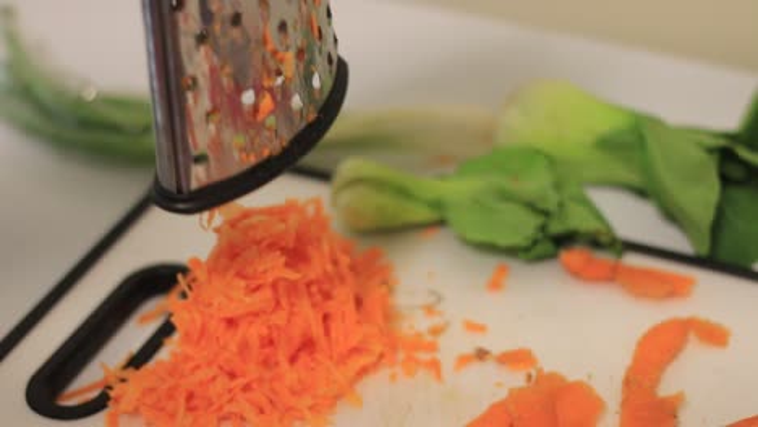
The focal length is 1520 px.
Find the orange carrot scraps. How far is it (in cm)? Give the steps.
Pixel: (625, 275)
Endpoints: (561, 259), (690, 291)
Size in pixels = √((690 - 561)² + (291 - 259)²) = 133 px
True size ≈ 6.2 cm
Distance = focal length × true size / size in pixels = 1520 × 6.2 / 133 = 70.9 cm
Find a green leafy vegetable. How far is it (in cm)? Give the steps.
Pixel: (475, 202)
Endpoints: (332, 190), (608, 225)
Size in pixels = √((608 - 332)² + (225 - 190)²) = 278 px
True size ≈ 13.2 cm
Distance = focal length × true size / size in pixels = 1520 × 13.2 / 278 = 72.2 cm
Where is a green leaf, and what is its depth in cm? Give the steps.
Pixel: (681, 180)
Endpoints: (651, 118), (710, 248)
Size in pixels = √((710 - 651)² + (248 - 118)²) = 143 px
True size ≈ 6.8 cm
Distance = focal length × true size / size in pixels = 1520 × 6.8 / 143 = 72.3 cm
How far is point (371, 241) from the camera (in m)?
0.731
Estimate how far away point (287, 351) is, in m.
0.648
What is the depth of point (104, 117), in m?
0.800
